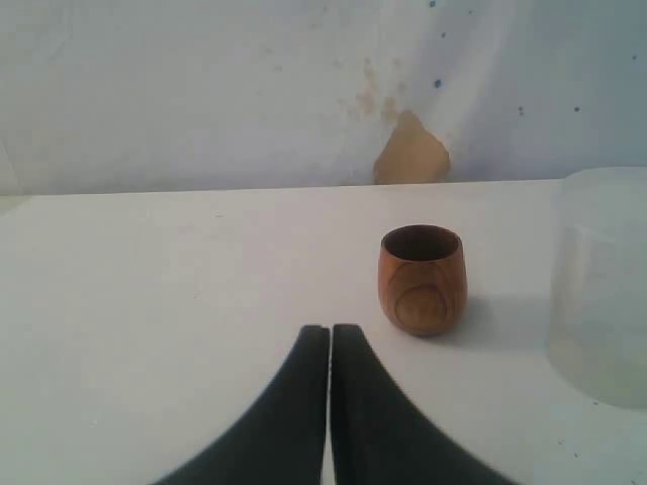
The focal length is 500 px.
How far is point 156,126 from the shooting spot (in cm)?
79.0

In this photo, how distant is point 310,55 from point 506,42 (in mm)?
266

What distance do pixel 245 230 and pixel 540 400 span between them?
0.404 m

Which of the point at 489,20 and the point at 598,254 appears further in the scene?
the point at 489,20

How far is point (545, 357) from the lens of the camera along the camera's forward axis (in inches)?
15.38

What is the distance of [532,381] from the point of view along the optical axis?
1.211 ft

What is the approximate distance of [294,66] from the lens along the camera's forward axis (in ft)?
2.369

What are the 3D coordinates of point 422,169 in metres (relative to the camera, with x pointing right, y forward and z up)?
(0.153, 0.762, 0.078)

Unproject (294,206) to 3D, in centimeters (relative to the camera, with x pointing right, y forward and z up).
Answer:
(-4.0, 70.9, 1.9)

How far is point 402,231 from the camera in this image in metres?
0.441

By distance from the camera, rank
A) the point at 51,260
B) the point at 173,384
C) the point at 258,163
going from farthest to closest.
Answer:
1. the point at 258,163
2. the point at 51,260
3. the point at 173,384

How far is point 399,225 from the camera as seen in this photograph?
62.2 cm

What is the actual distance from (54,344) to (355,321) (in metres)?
0.275

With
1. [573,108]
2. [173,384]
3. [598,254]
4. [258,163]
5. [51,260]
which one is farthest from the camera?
[258,163]

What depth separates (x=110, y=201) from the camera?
0.785 m

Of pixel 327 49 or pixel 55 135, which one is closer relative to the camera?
pixel 327 49

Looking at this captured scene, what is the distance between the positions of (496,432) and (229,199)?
0.523 m

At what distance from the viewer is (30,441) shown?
0.357m

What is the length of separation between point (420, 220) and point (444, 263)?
0.249m

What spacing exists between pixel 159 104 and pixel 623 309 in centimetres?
66.4

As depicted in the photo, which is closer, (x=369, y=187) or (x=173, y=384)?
(x=173, y=384)

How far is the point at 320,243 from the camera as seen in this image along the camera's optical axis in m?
0.596

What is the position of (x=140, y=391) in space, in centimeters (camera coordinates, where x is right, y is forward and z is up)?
(-14.3, 39.3, -13.4)
